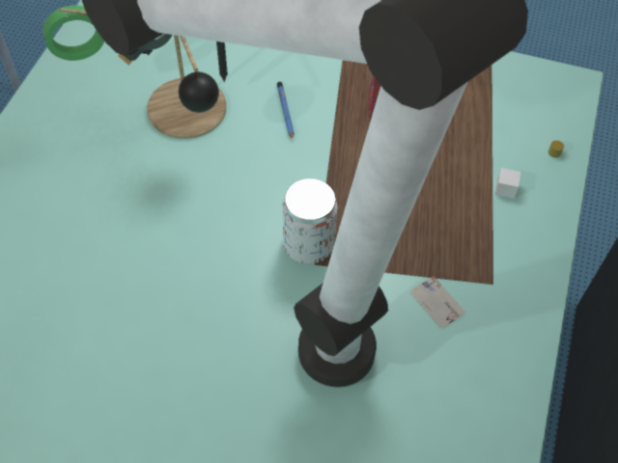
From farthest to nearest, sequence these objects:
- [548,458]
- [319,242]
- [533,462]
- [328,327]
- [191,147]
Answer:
[548,458]
[191,147]
[319,242]
[533,462]
[328,327]

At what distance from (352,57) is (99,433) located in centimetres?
78.5

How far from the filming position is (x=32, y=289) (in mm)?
1397

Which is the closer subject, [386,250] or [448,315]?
[386,250]

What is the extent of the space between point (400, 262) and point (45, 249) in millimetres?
614

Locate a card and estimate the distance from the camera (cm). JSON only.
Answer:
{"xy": [437, 302], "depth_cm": 139.6}

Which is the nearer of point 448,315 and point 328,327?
point 328,327

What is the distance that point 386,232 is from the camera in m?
0.935

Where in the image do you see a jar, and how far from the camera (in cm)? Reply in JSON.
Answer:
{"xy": [309, 221], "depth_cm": 132.7}

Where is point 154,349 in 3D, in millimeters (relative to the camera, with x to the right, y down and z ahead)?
(-248, 190, 1340)

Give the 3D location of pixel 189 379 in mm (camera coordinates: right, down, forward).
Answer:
(-188, 234, 1312)

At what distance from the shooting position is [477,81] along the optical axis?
168.2cm

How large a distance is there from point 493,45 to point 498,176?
87.9 cm

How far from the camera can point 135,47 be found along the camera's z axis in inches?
35.98

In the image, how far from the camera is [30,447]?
1.247m

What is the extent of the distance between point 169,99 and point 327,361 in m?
0.638

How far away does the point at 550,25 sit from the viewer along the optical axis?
309.3 centimetres

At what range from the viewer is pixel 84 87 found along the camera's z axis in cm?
165.4

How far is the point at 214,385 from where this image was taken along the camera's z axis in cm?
130.8
